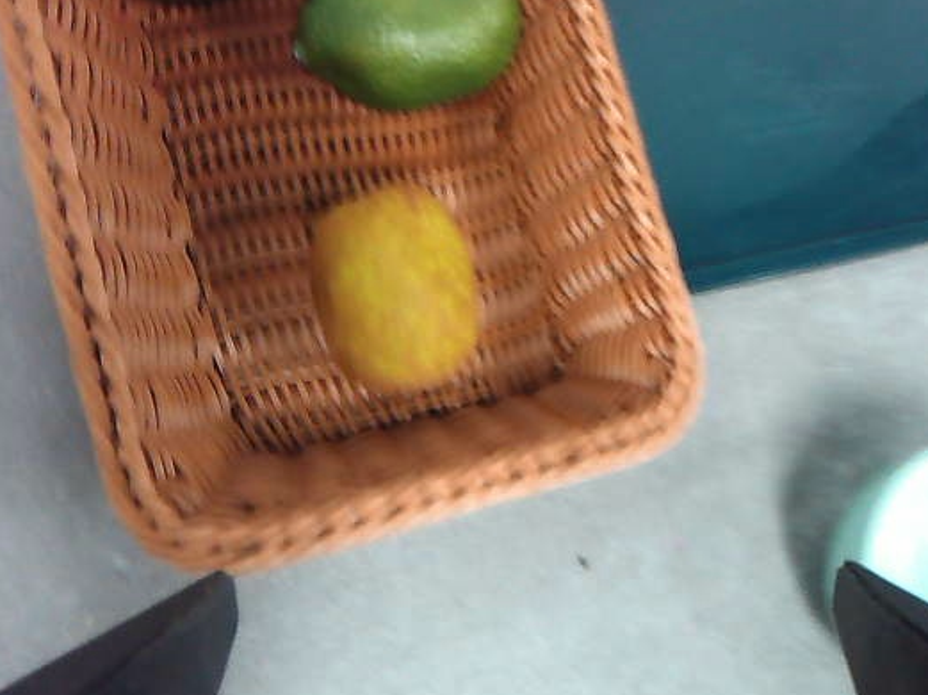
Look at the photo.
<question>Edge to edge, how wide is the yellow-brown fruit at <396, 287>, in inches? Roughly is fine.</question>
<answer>approximately 2 inches</answer>
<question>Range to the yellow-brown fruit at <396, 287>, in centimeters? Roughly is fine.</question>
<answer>approximately 27 centimeters</answer>
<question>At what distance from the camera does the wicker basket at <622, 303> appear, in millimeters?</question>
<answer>approximately 297 millimeters</answer>
